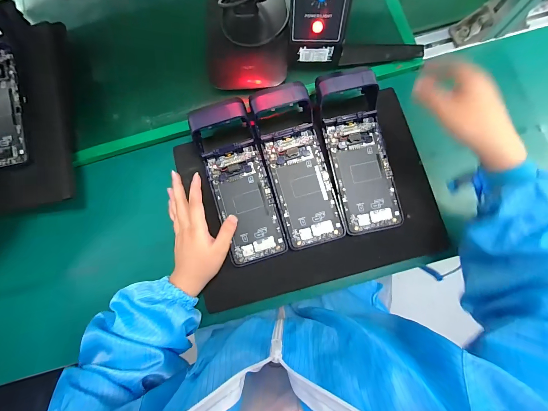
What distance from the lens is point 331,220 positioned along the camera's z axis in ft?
1.245

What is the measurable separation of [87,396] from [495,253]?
1.480 ft

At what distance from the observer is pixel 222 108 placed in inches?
14.83

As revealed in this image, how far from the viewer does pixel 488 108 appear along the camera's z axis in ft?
0.899

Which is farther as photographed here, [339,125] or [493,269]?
[339,125]

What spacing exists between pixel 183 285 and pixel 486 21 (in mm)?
568

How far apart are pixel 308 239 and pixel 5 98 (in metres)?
0.451

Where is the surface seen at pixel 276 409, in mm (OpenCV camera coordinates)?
(2, 166, 224)

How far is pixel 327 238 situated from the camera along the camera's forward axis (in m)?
0.375

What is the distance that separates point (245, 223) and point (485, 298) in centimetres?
29.8

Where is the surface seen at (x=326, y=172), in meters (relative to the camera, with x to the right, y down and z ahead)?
(0.074, -0.047, 0.389)

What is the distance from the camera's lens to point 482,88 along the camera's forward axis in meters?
0.275

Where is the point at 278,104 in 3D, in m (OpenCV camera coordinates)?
(0.006, -0.138, 0.373)

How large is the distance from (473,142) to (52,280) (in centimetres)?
61.8

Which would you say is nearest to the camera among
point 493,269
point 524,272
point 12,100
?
point 524,272

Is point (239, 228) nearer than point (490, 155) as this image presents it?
No

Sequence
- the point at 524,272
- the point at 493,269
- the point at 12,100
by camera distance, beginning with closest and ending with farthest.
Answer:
1. the point at 524,272
2. the point at 493,269
3. the point at 12,100

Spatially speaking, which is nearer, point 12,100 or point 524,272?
point 524,272

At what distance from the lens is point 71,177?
0.376m

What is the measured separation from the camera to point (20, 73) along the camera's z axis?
0.374 meters

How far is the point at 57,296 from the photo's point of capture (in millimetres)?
454

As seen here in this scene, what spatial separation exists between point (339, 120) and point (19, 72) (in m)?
0.443

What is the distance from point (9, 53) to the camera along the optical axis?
1.215ft
